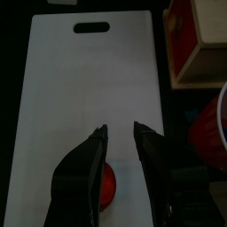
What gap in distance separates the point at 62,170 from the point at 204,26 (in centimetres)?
19.7

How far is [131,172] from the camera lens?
21.9 centimetres

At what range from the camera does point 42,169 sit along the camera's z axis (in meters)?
0.221

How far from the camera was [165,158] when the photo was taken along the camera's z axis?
8.0cm

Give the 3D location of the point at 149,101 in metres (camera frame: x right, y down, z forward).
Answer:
(0.063, -0.016, 0.243)

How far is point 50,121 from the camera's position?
0.237 m

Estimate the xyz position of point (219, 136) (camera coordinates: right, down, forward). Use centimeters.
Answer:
(11.2, 1.8, 14.4)

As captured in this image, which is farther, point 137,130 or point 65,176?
point 137,130

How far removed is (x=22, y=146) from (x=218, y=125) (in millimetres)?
276

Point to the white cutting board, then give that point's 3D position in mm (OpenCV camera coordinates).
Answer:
[89, 89], at (-43, -33, 248)

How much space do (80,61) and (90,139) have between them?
18.1 cm

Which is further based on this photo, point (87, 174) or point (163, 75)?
point (163, 75)

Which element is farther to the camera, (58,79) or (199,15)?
(58,79)

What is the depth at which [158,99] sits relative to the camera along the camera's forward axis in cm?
24.4

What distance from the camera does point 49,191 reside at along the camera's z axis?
214 millimetres

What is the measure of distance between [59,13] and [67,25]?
2.9 centimetres

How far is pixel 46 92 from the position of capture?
248mm

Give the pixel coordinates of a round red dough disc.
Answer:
(105, 185)

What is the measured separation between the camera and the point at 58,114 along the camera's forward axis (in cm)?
23.9
